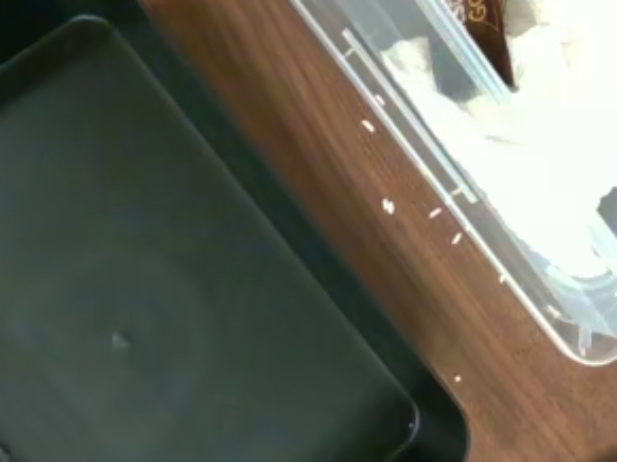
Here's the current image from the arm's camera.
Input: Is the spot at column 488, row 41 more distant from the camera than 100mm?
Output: Yes
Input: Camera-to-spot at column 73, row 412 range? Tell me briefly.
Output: The depth is 309mm.
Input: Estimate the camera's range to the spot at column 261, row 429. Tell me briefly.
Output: Approximately 322mm.
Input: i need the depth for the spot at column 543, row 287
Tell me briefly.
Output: Its depth is about 344mm.
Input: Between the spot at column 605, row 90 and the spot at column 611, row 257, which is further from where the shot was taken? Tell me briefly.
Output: The farther one is the spot at column 605, row 90.
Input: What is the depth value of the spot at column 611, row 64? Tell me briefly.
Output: Estimated at 325mm.
